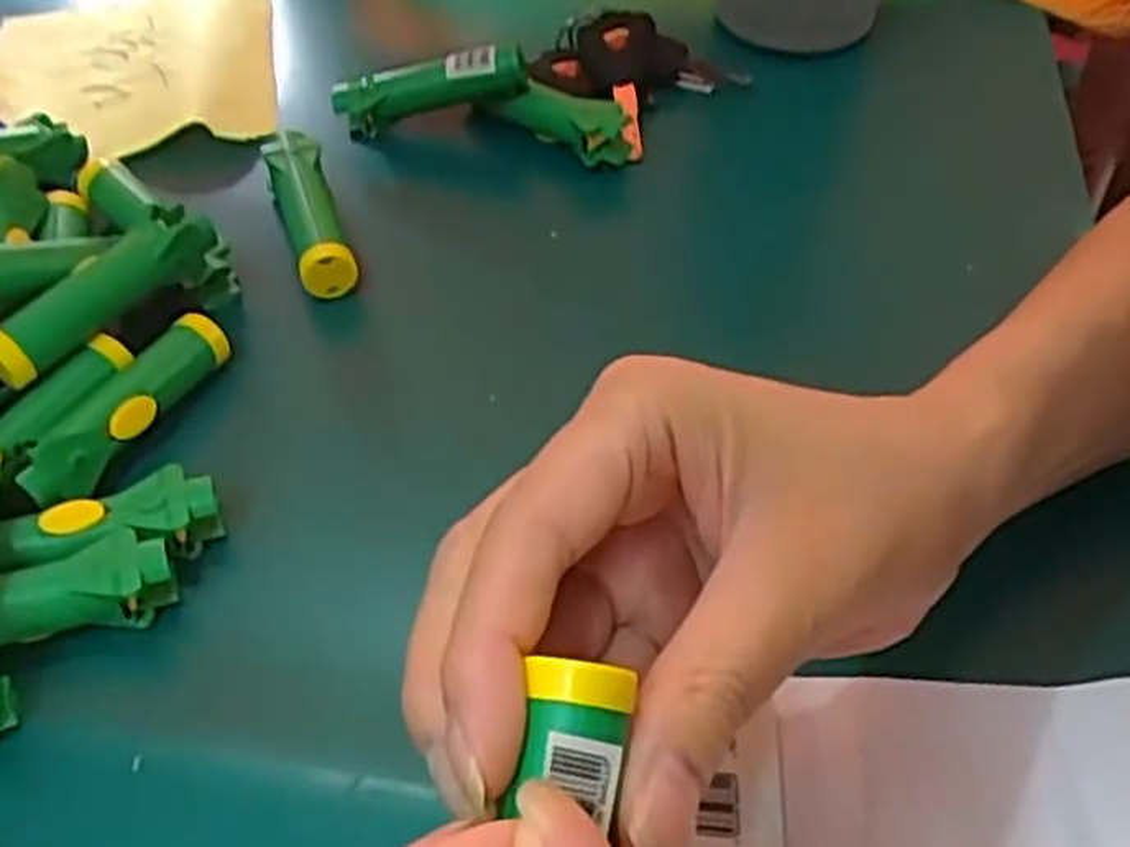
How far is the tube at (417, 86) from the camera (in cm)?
44.1
